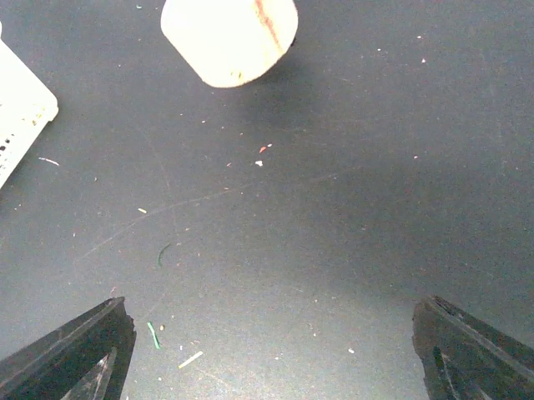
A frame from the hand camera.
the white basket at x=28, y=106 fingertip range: 426 mm
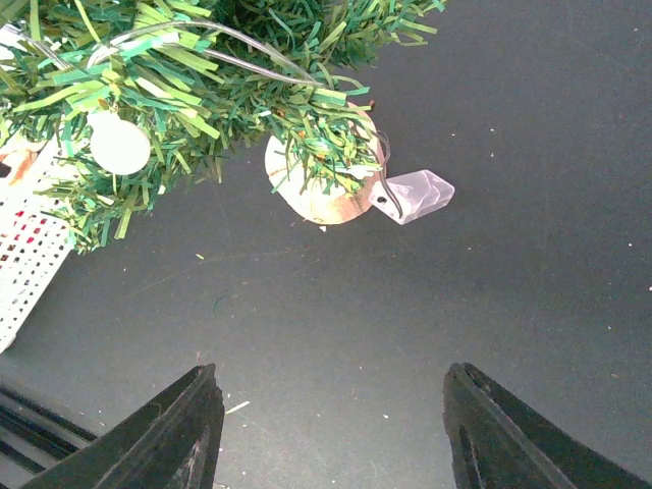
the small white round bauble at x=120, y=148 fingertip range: 88 mm
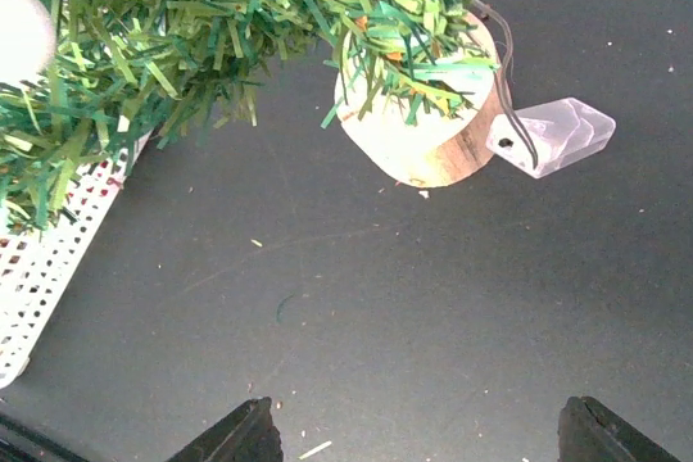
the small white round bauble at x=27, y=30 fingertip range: 92 mm
